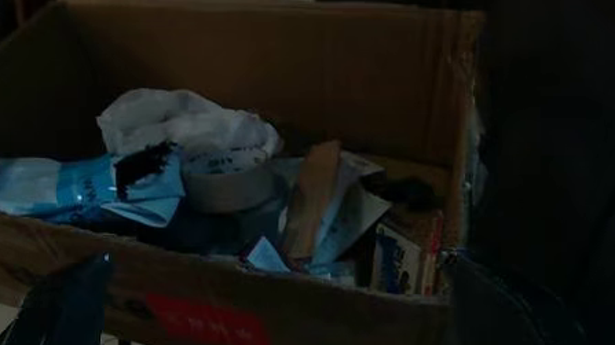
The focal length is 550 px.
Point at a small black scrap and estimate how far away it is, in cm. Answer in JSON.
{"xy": [146, 162], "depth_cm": 50.3}
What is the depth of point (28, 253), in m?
0.459
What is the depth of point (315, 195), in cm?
52.7
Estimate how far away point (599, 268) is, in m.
0.605
